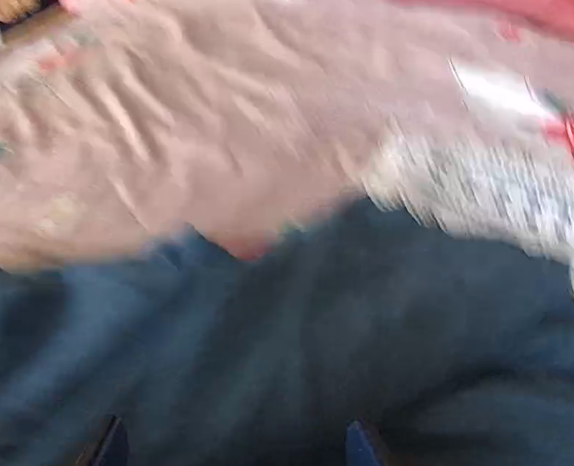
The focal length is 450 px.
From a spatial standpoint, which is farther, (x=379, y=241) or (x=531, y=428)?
(x=379, y=241)

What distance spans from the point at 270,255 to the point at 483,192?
127 millimetres

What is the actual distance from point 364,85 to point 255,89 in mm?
90

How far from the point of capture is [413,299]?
0.162 meters

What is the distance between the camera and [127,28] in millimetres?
575

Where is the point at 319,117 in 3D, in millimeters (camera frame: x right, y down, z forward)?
(25, -85, 325)

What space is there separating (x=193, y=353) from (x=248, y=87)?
0.279 m

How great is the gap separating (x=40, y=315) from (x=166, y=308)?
0.184 ft

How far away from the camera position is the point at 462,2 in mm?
541

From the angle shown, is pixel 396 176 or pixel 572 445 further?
pixel 396 176

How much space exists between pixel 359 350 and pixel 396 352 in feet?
0.042

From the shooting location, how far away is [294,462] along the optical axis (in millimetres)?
123

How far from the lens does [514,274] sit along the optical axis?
0.172 meters

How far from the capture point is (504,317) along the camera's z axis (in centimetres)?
15.4

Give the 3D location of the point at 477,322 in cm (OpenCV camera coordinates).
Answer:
(7.1, 3.0, 15.4)

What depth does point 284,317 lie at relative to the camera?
161 millimetres

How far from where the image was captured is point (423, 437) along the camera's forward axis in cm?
12.7

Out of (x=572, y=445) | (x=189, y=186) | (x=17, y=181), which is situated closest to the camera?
(x=572, y=445)

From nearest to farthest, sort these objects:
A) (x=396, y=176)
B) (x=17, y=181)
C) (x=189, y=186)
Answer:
1. (x=396, y=176)
2. (x=189, y=186)
3. (x=17, y=181)

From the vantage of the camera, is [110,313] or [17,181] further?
[17,181]

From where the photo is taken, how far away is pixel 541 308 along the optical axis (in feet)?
0.524

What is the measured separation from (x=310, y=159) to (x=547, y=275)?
160 mm

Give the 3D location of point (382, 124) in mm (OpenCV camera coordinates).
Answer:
(69, -80, 316)
